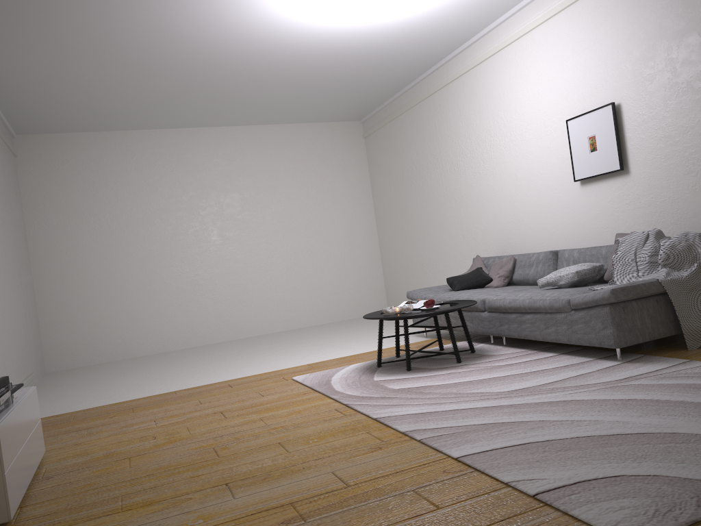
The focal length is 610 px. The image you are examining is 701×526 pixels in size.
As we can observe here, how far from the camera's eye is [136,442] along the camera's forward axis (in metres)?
3.64

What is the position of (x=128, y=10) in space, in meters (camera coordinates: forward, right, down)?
(5.00, -2.03, -2.09)

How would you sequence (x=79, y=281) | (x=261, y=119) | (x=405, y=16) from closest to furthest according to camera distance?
(x=405, y=16), (x=79, y=281), (x=261, y=119)

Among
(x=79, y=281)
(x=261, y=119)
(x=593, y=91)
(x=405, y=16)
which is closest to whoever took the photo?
(x=593, y=91)

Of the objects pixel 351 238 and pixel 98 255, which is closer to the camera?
pixel 98 255

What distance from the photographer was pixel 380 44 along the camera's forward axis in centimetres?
662

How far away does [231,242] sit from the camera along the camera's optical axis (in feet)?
30.0

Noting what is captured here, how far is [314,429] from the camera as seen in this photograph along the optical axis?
133 inches

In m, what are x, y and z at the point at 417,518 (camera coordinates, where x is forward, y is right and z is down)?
(2.05, 0.14, 0.86)

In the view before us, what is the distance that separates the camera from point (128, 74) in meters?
6.45

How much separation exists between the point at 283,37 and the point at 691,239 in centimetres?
415

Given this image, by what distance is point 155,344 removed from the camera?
8.67 metres

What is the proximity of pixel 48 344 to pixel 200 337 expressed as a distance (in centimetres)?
198

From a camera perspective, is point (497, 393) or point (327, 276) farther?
point (327, 276)

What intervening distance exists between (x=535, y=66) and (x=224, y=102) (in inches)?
160

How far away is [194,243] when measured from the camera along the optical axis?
894cm

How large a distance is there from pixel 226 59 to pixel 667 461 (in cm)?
573

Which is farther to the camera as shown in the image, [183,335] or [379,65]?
[183,335]

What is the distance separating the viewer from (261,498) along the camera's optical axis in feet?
7.98

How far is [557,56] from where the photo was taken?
18.6 ft

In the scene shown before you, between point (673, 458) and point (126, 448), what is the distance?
2.87 meters

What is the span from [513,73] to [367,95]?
2774 millimetres

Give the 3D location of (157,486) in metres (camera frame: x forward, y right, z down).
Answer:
(2.77, -0.99, 1.02)
